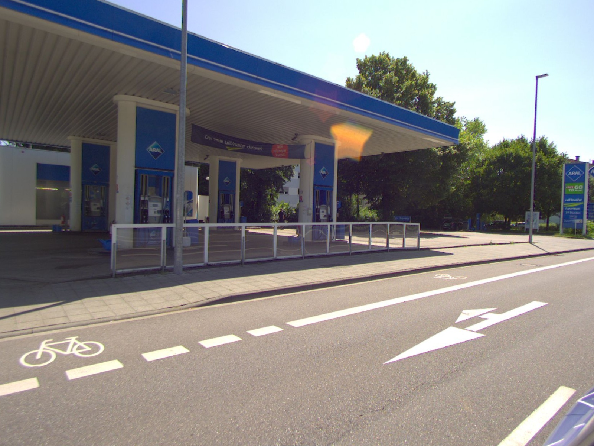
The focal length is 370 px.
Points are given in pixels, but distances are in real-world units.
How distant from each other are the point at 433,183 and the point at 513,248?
1483cm

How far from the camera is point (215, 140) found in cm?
1332

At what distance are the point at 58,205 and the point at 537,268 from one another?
24.8 metres

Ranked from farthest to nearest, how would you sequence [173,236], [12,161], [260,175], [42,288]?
1. [260,175]
2. [12,161]
3. [173,236]
4. [42,288]

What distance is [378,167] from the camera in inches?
1292

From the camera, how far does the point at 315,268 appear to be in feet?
31.4

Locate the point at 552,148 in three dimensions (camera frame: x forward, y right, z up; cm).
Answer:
(4277, 2952, 832)

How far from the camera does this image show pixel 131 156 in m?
11.4

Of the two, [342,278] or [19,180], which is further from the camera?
[19,180]

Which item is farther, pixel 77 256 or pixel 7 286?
pixel 77 256

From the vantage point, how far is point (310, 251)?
13405mm

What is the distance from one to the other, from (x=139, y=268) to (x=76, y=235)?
11434 millimetres

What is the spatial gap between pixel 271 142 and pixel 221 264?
10244mm

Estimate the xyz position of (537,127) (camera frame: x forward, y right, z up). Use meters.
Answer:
(23.21, 15.09, 5.78)

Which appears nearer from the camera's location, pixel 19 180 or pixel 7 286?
pixel 7 286

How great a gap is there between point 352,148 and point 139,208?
1158cm

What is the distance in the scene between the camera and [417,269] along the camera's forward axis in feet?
34.7

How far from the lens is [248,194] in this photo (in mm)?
35526

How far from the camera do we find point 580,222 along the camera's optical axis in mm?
35455

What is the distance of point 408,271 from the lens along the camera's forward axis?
10.3m

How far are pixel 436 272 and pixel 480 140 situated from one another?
46738 millimetres

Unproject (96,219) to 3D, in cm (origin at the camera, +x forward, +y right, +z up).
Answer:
(1890, -1035, 16)

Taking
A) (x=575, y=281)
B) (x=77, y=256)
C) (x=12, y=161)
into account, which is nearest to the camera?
(x=575, y=281)
